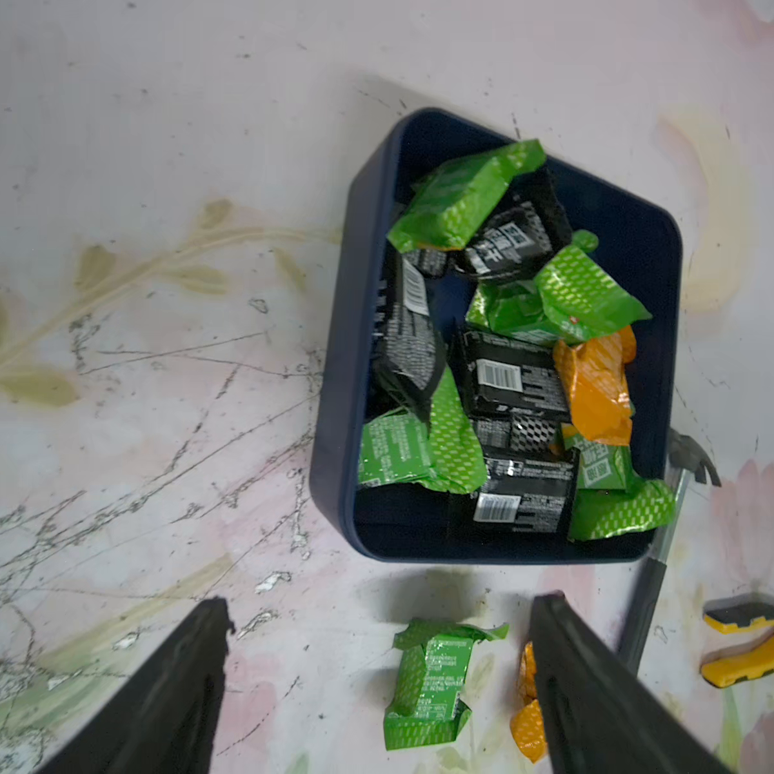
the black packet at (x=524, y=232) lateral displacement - Right: 8 cm.
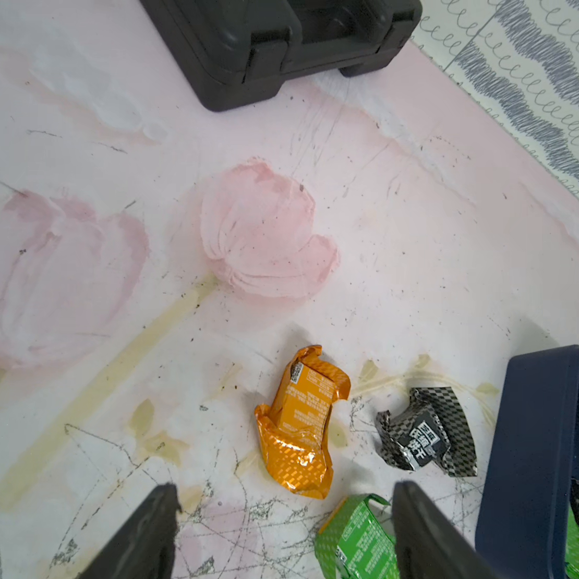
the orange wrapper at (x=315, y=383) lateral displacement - Right: 2 cm.
